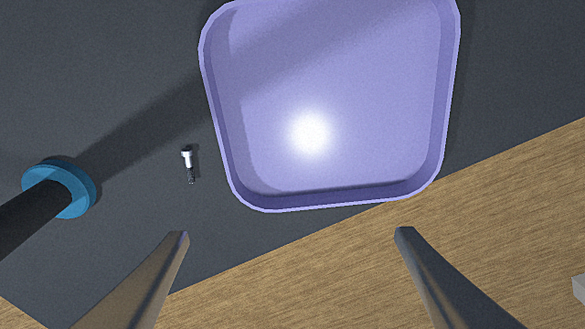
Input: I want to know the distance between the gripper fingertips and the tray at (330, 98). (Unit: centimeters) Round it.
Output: 28
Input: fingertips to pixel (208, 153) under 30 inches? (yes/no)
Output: Yes.
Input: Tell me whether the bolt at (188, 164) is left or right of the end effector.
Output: left
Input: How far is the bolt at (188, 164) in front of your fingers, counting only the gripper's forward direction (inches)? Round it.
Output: 10
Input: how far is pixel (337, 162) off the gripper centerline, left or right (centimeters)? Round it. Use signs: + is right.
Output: 7
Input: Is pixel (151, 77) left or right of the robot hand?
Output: left
